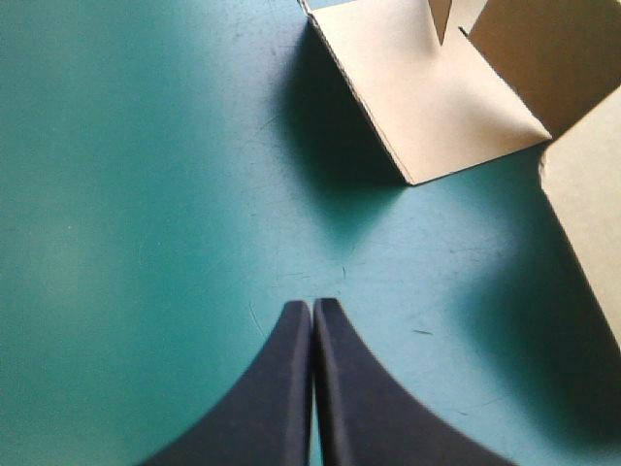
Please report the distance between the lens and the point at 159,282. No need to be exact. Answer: 27 cm
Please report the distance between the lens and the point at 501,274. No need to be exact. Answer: 27 cm
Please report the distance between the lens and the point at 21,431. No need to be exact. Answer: 23 cm
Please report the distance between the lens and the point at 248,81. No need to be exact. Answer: 35 cm
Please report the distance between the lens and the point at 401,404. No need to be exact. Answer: 7 cm
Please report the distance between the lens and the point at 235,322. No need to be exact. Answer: 26 cm
